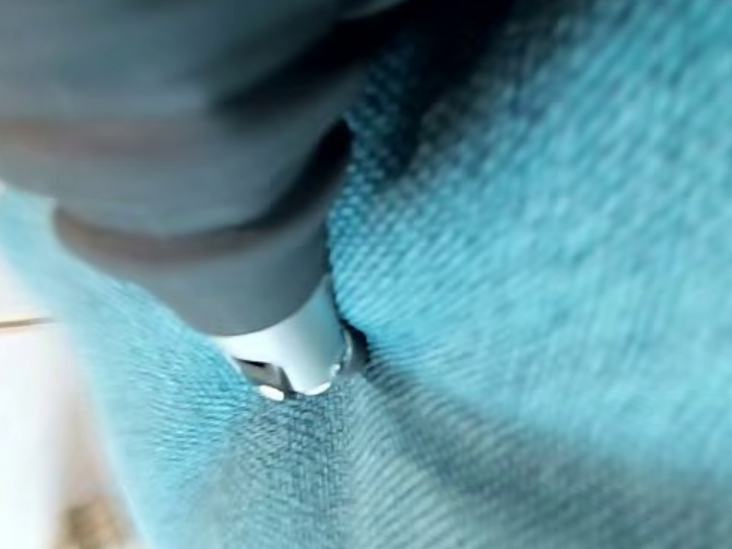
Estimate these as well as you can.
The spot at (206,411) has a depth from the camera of 127 mm.
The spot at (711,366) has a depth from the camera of 67 mm.
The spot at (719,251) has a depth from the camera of 64 mm.
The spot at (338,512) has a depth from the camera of 111 mm.
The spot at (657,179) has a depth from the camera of 66 mm.
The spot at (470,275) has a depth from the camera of 87 mm.
